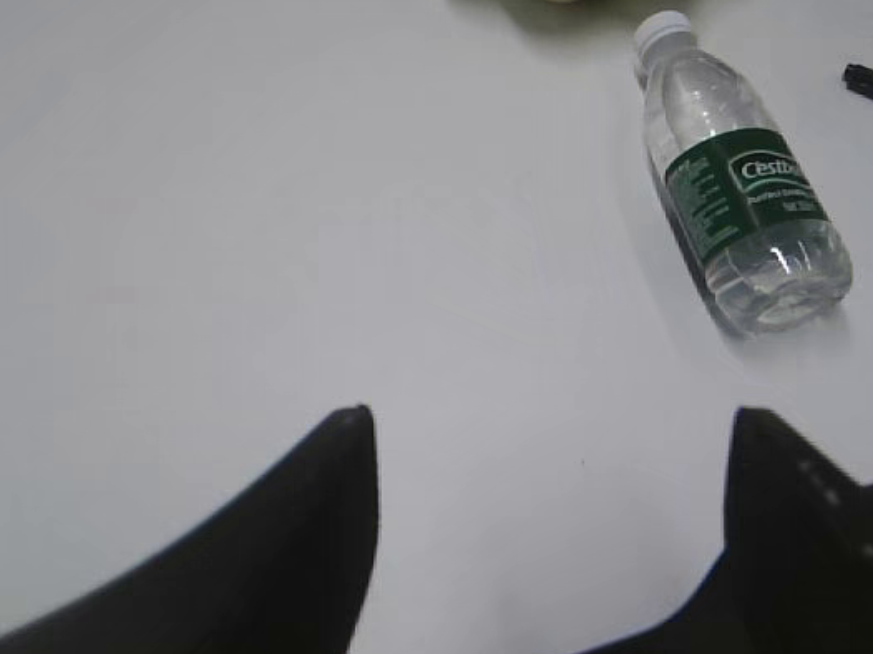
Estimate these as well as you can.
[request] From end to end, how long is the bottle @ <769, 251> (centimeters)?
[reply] It comes to about 17.5 centimeters.
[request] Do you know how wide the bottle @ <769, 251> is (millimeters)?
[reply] 59 millimeters
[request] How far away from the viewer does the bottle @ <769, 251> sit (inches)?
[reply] 13.4 inches, roughly.
